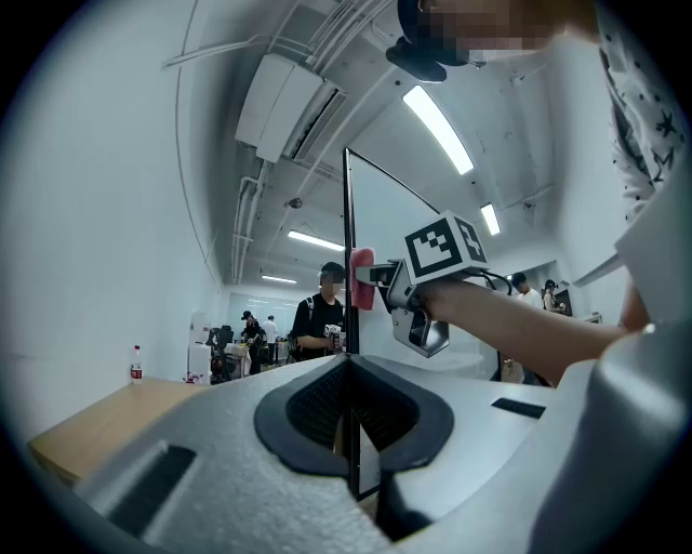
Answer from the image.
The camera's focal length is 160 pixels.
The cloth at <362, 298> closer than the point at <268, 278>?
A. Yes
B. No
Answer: A.
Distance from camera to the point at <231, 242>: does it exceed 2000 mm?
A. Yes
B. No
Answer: A.
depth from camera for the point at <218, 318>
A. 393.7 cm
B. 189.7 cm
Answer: A.
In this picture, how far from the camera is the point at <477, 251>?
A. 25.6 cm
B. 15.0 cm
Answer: B.
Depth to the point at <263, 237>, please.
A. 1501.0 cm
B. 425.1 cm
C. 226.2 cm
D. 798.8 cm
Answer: B.
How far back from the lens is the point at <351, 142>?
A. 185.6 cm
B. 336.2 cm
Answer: A.
